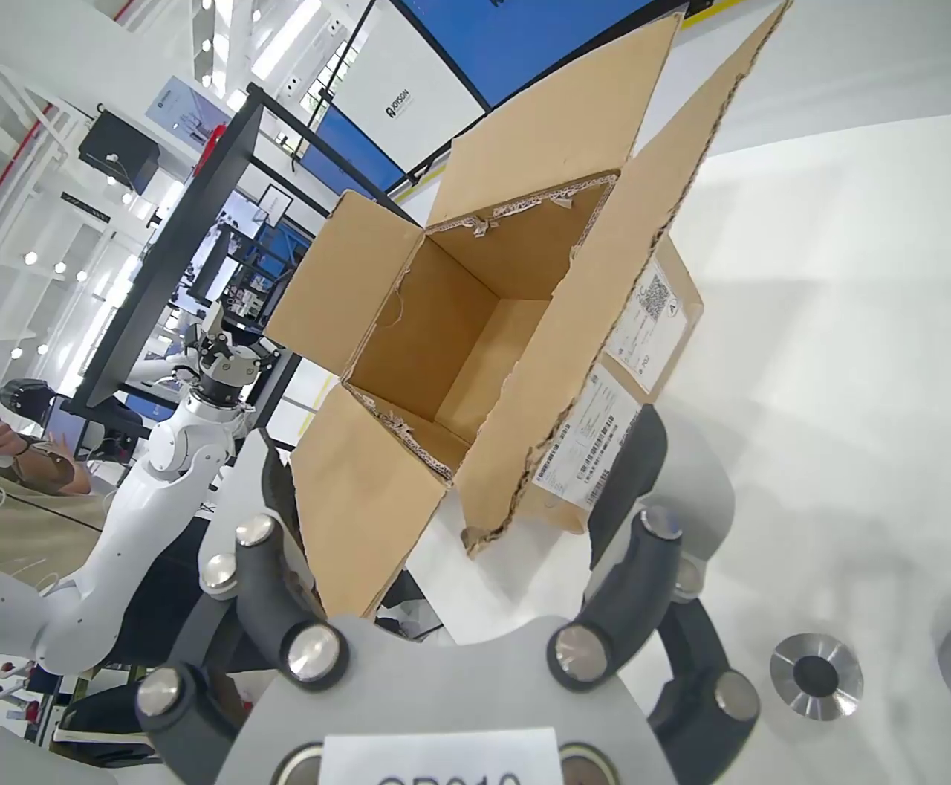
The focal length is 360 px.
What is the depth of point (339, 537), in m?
0.280
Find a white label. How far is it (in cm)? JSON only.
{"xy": [438, 754], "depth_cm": 5.3}
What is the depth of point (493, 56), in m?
2.183
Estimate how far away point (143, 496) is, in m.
0.564
